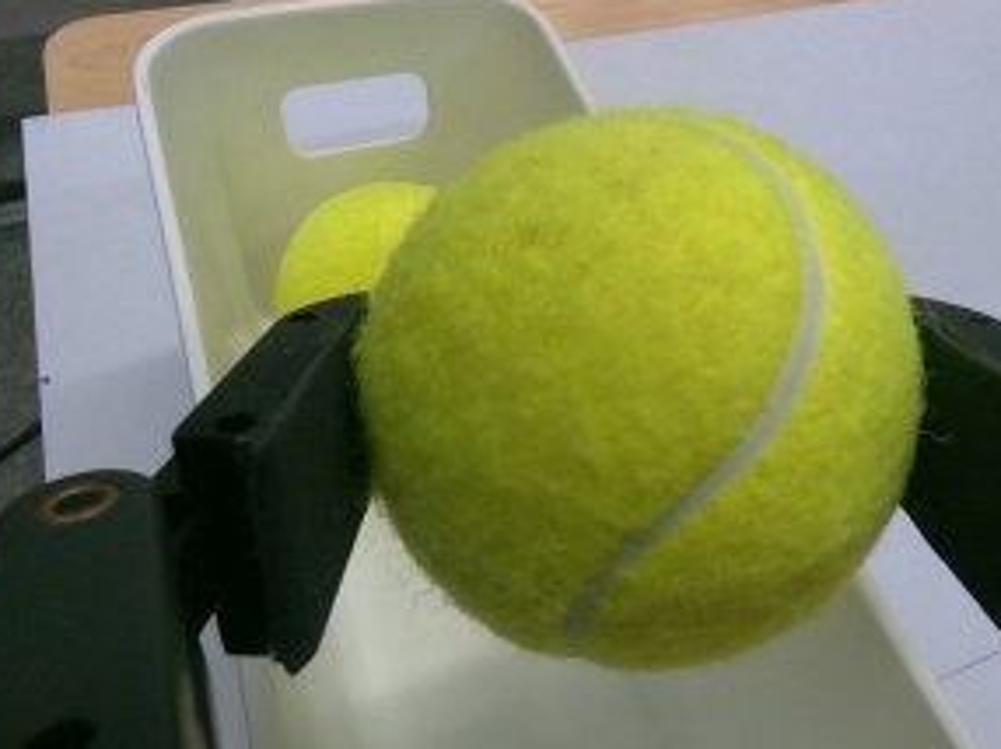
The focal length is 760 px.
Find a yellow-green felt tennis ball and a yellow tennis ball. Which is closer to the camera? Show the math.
Yellow-green felt tennis ball: at (348, 236), depth ≈ 19.9 cm
Yellow tennis ball: at (638, 355), depth ≈ 7.5 cm
Compare the depths: 7.5 < 19.9
Closer to the camera: yellow tennis ball
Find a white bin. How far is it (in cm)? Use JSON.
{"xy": [796, 736], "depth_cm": 15.0}
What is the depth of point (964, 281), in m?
0.290
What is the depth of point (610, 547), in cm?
7.7
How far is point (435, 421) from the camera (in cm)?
8.4
